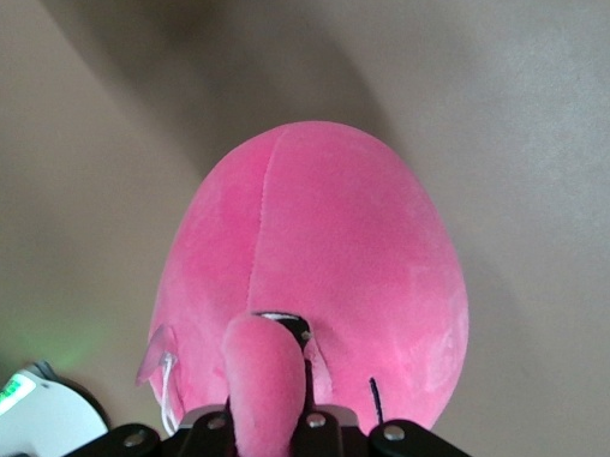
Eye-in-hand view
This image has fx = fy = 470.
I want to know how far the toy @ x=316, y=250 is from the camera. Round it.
About 0.18 m

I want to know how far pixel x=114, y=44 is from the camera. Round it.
About 0.42 m

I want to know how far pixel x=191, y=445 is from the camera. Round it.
About 0.11 m

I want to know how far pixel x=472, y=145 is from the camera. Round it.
About 0.36 m

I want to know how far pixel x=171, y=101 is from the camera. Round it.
About 0.42 m

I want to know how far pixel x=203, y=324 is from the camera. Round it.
About 0.18 m

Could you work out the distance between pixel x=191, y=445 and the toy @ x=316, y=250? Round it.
About 0.09 m

